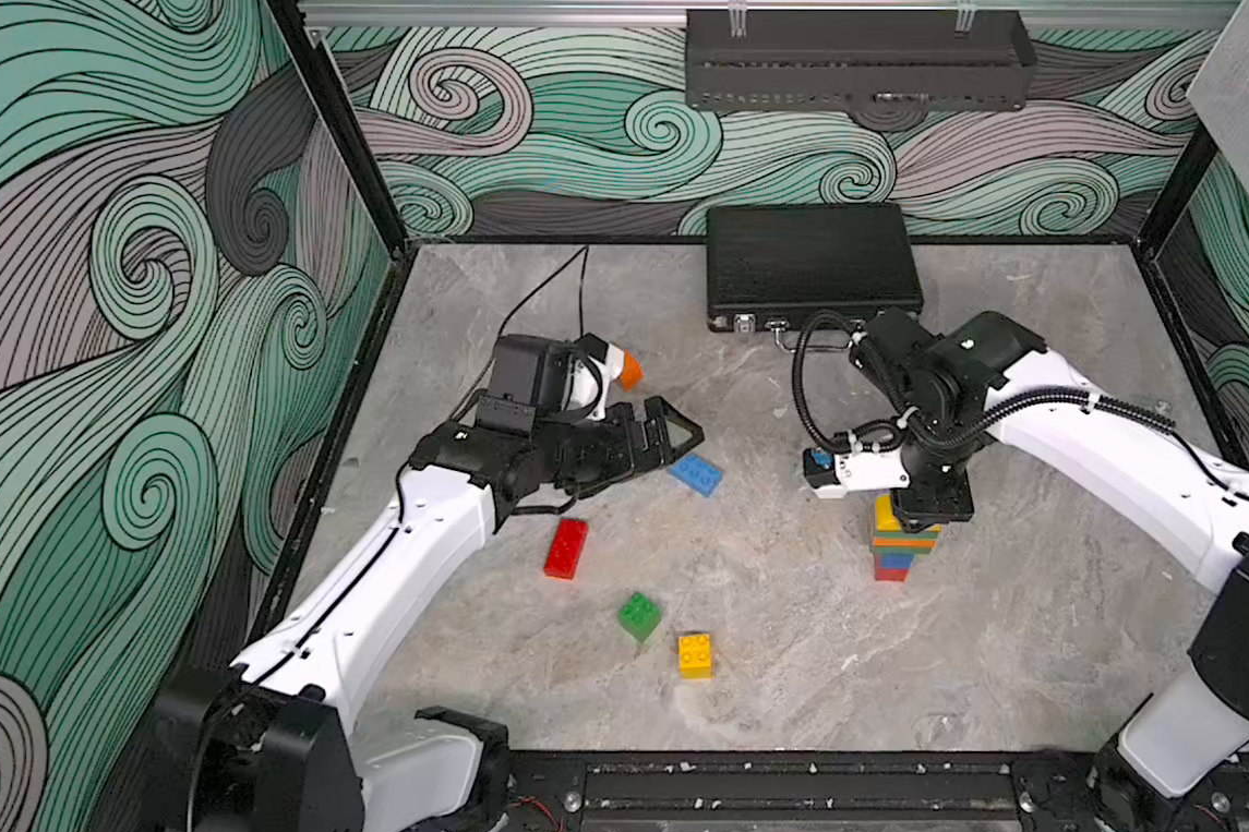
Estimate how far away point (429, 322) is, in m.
1.139
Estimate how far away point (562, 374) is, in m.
0.677
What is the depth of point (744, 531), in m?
0.936
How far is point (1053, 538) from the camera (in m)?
0.927
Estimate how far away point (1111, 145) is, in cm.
116.7
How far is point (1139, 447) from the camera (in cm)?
50.7
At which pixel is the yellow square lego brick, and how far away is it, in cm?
(695, 652), 80.7 cm
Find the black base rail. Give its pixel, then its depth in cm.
(940, 781), 76.9 cm
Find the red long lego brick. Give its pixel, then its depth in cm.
(571, 535), 90.9 cm
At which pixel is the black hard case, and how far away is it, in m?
(764, 266), 1.134 m
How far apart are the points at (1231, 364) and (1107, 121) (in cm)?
37.8
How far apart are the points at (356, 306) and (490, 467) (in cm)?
71.2
